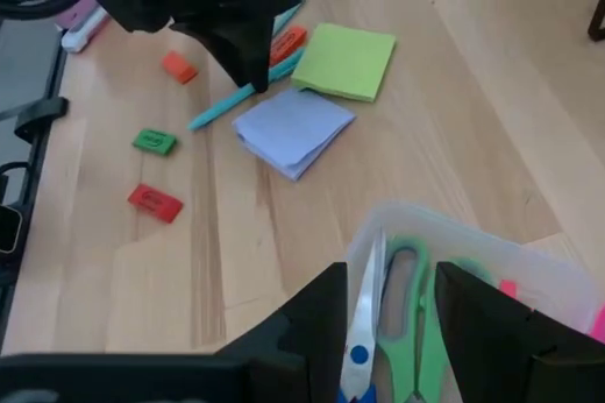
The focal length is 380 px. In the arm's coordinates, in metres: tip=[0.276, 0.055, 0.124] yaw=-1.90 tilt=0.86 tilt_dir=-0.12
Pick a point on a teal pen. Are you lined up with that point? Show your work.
Teal pen: at (284, 68)
Where the gripper would land, going straight down: (423, 340)
Gap right in the image: about -0.110 m
Gap up in the image: about 0.252 m
Image right, in the arm's axes = (cos(yaw), sin(yaw)) = (cos(-1.90), sin(-1.90)) = (-0.323, -0.946)
Image up, in the arm's axes = (-sin(yaw), cos(yaw)) = (0.946, -0.323)
Move = gap right * image right + gap up * image up = -0.110 * (-0.323, -0.946) + 0.252 * (0.946, -0.323) = (0.274, 0.023) m
New position = tip + move = (0.276, 0.055) + (0.274, 0.023) = (0.550, 0.078) m
Distance to move = sqrt(0.274^2 + 0.023^2) = 0.275 m
Lined up (within 0.02 m)? 0.275 >= 0.02, so no
